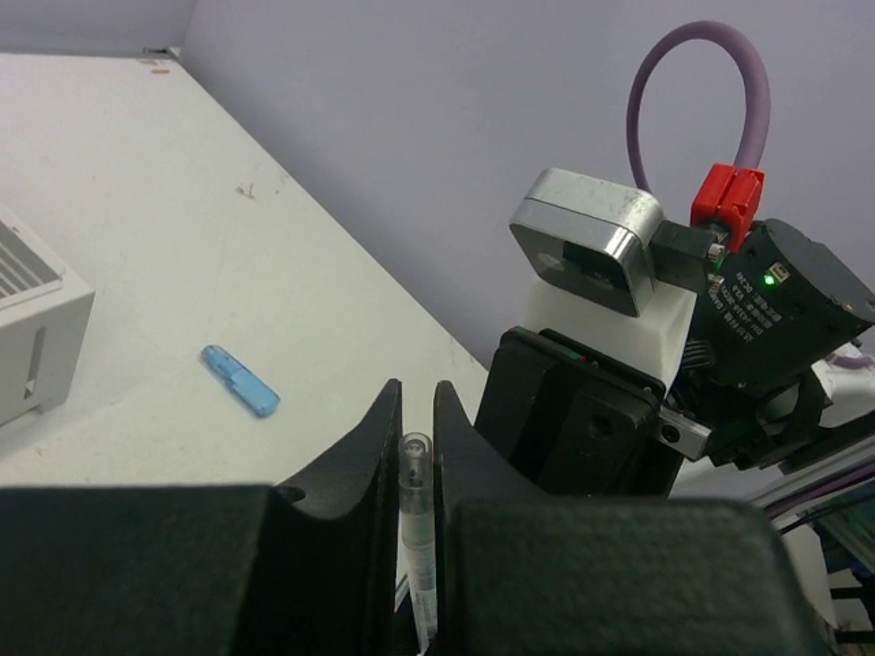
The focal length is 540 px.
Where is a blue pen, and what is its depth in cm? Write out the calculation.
Position in the image: (238, 379)
Endpoints: (204, 347), (272, 410)
Span in the image = √((272 − 204)² + (410 − 347)²) = 93 px
Physical span ≈ 8.7 cm
Depth = focal length × physical span / span in the image = 540 × 8.7 / 93 = 50.5 cm
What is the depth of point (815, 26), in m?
0.489
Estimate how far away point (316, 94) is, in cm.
74.1
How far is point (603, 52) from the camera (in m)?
0.573
